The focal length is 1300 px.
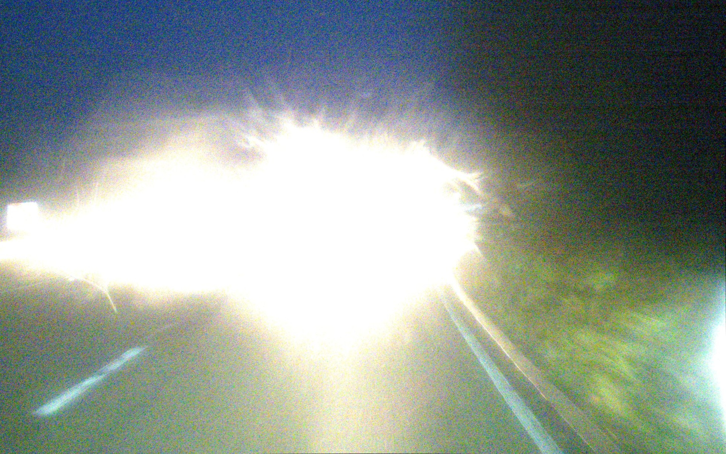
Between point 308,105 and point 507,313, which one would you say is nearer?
point 507,313

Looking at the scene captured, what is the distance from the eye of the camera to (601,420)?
8583 mm

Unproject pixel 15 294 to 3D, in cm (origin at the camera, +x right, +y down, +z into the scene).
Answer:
(-665, 137, 2497)

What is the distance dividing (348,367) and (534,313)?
426 centimetres

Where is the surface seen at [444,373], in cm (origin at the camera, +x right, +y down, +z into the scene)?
(77, 138, 1196)

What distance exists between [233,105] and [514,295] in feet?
118

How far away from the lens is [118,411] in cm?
933

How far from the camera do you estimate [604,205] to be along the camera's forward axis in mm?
25538

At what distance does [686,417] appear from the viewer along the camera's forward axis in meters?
7.36

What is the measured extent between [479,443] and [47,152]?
18.3 m

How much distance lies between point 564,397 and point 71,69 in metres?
17.3

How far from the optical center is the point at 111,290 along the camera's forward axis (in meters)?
25.3

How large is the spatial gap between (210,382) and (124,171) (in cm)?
1512

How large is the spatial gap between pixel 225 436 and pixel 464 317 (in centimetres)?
949

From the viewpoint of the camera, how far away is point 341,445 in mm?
8199

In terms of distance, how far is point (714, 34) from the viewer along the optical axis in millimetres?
16882

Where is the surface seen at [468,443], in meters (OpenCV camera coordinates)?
(0.68, 1.40, 8.22)

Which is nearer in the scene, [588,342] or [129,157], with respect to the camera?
[588,342]

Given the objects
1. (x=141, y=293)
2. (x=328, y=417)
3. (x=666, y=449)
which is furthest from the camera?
(x=141, y=293)

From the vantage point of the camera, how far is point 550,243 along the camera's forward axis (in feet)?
75.9

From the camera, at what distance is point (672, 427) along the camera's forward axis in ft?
22.9

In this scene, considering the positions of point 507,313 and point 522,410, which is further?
point 507,313

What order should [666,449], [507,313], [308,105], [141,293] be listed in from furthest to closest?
[308,105], [141,293], [507,313], [666,449]
